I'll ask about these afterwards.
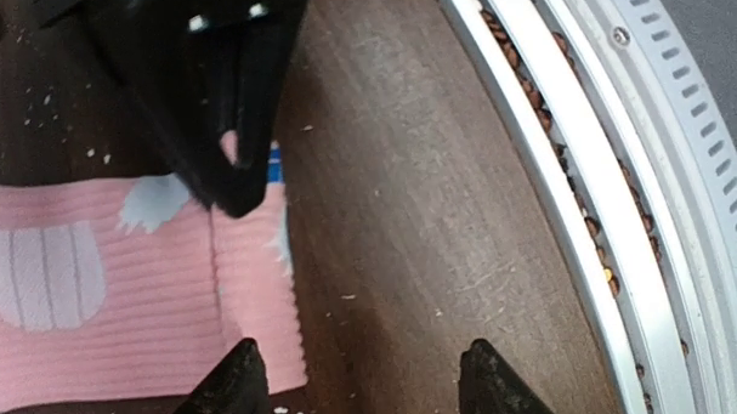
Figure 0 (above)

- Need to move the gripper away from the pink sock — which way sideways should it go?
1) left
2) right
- 2) right
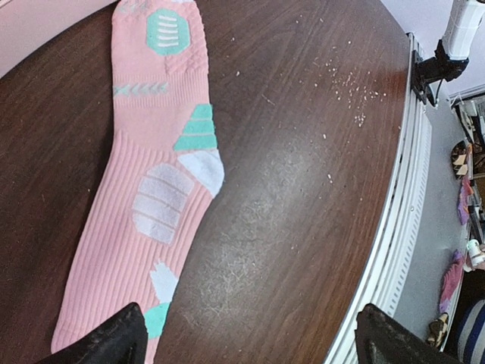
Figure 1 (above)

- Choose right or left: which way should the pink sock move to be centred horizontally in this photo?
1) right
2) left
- 1) right
